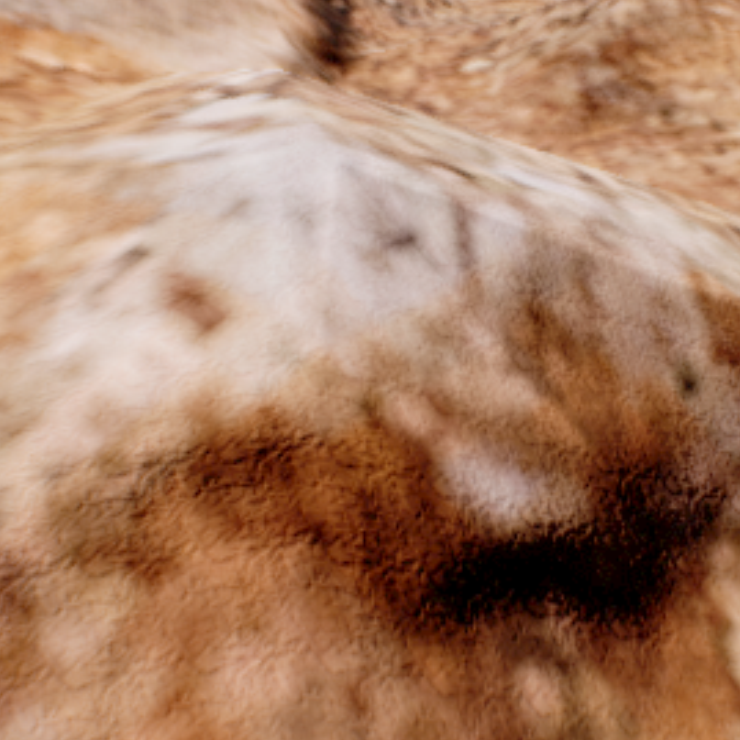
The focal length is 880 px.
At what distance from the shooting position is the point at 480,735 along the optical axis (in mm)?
2521

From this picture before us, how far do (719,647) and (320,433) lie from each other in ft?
5.35

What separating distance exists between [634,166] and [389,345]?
3438mm

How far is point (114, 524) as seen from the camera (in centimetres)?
262

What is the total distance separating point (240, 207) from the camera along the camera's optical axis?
308 centimetres

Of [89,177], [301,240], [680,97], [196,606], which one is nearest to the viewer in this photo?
[196,606]

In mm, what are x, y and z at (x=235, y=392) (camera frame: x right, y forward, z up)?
(-386, 2740, -55)

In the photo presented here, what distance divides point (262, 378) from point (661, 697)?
165cm

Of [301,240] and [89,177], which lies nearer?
[301,240]

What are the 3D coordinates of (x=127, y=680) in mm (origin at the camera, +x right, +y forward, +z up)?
(-595, 2420, -779)

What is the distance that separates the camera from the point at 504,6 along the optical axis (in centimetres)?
973

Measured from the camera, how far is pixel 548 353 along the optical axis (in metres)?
3.16

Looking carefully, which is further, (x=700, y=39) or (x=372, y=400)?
(x=700, y=39)

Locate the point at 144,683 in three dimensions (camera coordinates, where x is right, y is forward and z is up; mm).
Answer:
(-551, 2408, -784)

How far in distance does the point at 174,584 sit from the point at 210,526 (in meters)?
0.17

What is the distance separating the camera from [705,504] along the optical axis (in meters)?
3.21

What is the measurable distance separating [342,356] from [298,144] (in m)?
0.93

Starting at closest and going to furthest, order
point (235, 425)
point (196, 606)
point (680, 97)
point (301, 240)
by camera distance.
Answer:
point (196, 606) → point (235, 425) → point (301, 240) → point (680, 97)

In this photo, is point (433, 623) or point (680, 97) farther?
point (680, 97)

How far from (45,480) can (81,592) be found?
0.36 meters

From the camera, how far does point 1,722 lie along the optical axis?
2.43 m

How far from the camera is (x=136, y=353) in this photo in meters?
2.86

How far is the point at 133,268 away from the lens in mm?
3064
